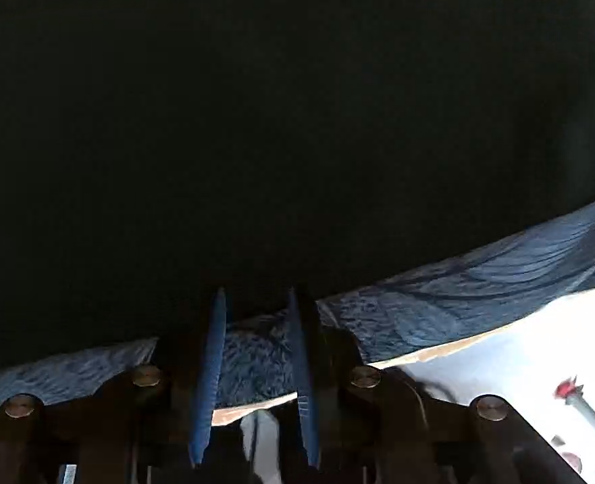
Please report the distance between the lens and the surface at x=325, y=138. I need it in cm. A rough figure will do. 17 centimeters
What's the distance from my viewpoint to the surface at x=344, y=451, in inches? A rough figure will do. 3 inches
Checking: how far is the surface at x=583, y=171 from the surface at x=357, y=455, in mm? 227 millimeters
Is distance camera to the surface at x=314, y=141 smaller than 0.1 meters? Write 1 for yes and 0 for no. 0
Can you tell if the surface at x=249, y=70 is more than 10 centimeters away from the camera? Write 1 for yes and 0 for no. 1
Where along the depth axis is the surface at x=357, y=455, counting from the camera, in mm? 73 millimeters
